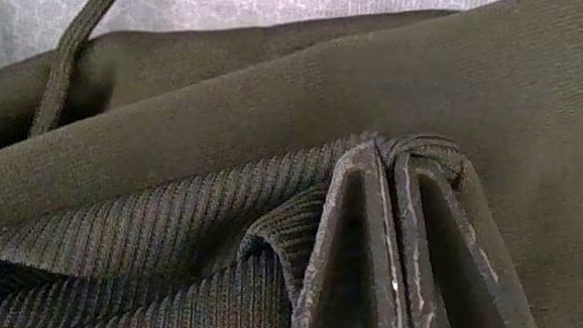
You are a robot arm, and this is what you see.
From point (312, 79) to the ribbing located at (85, 267) it is 0.069 m.
Seen from the camera, the ribbing located at (85, 267) lies at a depth of 0.149 m.
Relative to the camera, point (455, 113) sits at a depth of 0.155 m.
The distance from the camera to point (265, 176) is 0.145 m.
From point (8, 263) to point (164, 244) it is 0.036 m.
Of point (158, 21) and point (312, 79), the one in front from the camera's view is point (312, 79).
